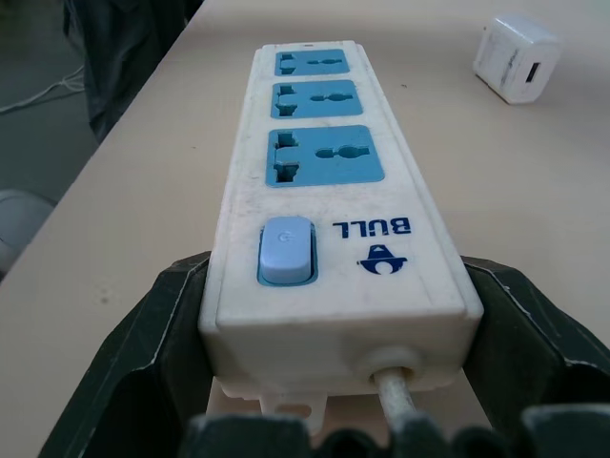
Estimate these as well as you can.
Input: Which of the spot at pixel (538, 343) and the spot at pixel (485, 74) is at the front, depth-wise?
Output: the spot at pixel (538, 343)
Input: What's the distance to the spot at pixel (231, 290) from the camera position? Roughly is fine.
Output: approximately 74 mm
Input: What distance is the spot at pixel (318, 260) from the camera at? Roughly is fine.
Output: approximately 79 mm
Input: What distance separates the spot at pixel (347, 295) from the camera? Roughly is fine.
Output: approximately 72 mm
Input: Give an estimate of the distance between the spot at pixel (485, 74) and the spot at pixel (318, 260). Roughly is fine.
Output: approximately 246 mm
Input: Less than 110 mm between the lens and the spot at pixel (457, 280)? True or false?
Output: true
